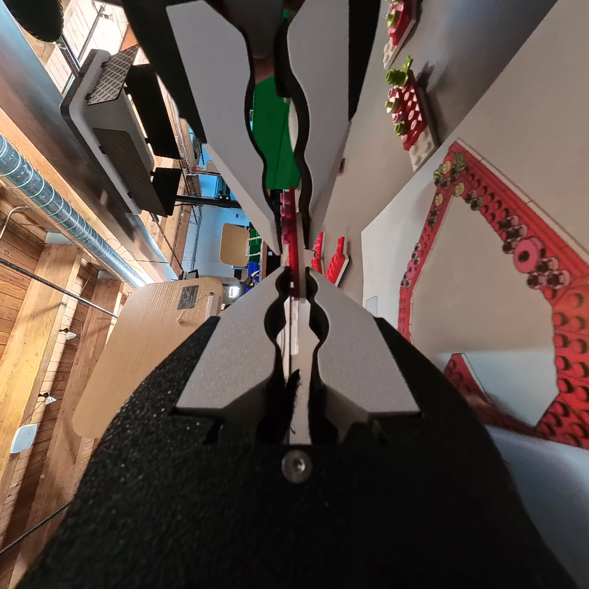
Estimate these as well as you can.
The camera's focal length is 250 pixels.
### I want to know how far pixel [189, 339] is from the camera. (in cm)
8.5

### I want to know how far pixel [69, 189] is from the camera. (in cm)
269.7

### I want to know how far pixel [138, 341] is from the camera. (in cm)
51.9

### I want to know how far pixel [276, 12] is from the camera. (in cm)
10.4

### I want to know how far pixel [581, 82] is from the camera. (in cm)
7.1

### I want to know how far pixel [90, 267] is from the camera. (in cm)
407.0

